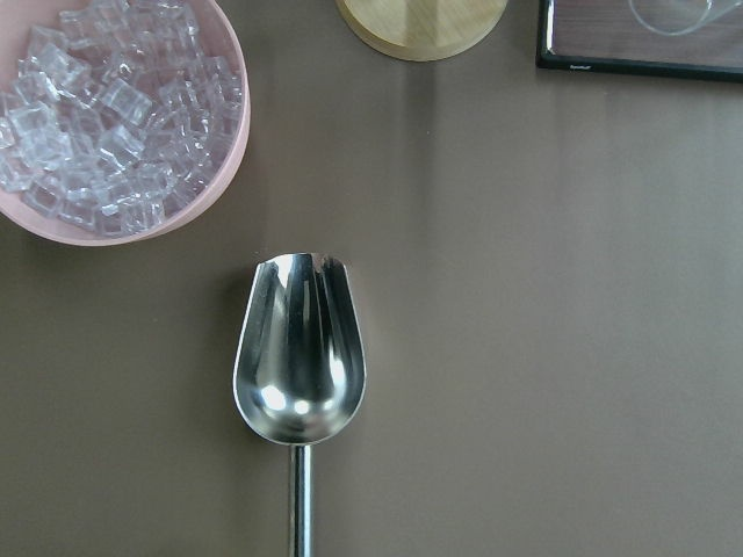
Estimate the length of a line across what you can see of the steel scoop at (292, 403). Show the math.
Real size ~ 9.0 cm
Edges: (234, 393), (355, 415)
Apparent size = sqrt((355 - 234)**2 + (415 - 393)**2) = 123 px
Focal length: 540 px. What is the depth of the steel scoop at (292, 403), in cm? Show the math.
Distance = focal length * real size / apparent size = 540 * 9.0 / 123 = 39.5 cm
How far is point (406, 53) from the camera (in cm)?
44.1
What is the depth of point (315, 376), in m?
0.41
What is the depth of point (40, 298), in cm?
44.3
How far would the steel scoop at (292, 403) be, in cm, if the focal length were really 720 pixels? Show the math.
Distance = focal length * real size / apparent size = 720 * 9.0 / 123 = 52.7 cm
